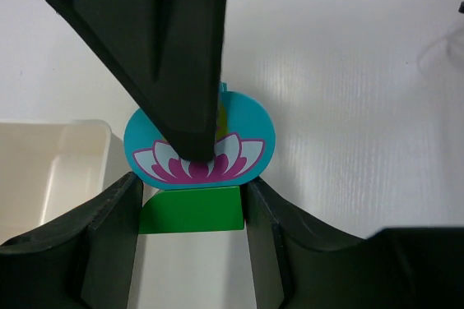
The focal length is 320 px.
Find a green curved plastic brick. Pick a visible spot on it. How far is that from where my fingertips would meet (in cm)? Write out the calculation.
Where the fingertips would meet: pixel (192, 180), depth ≈ 14.9 cm
Green curved plastic brick: pixel (208, 209), depth ≈ 13.3 cm
Ahead = object depth − fingertip depth = 13.3 − 14.9 = -1.6 cm
Right of the fingertips ≈ 0.7 cm
Down from the fingertips ≈ 1.0 cm
Straight-line distance = √(ahead² + right² + down²) = √((-1.6)² + 0.7² + 1.0²) = 2.0 cm
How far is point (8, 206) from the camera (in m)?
0.333
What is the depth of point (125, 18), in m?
0.101
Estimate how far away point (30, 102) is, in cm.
42.2
